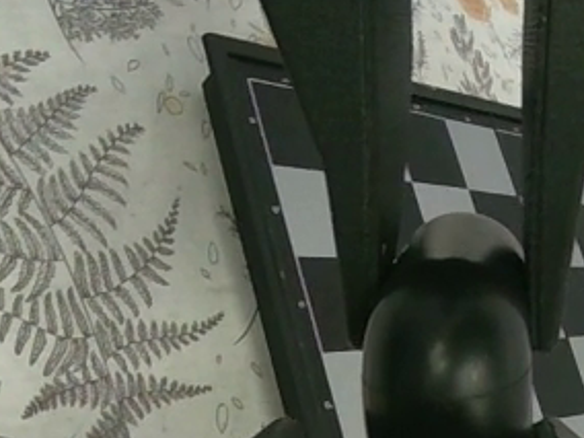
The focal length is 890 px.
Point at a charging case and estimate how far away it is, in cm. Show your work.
Position in the image: (445, 369)
Endpoints: (362, 367), (533, 367)
Apparent span = 533 − 362 = 171 px
True span ≈ 2.5 cm
Distance = focal length × true span / apparent span = 890 × 2.5 / 171 = 13.0 cm
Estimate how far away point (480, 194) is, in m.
0.397
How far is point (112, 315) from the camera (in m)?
0.274
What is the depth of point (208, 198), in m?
0.318
